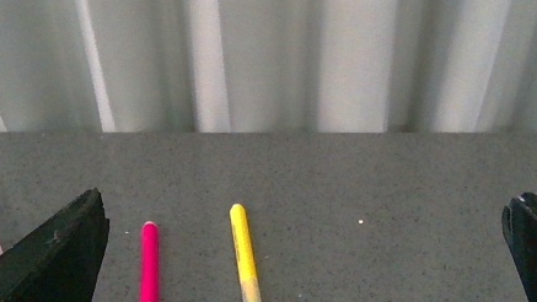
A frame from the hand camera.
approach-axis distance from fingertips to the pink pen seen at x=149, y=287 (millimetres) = 206
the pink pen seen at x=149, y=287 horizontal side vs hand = left
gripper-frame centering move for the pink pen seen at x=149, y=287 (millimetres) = left by 102 and down by 285
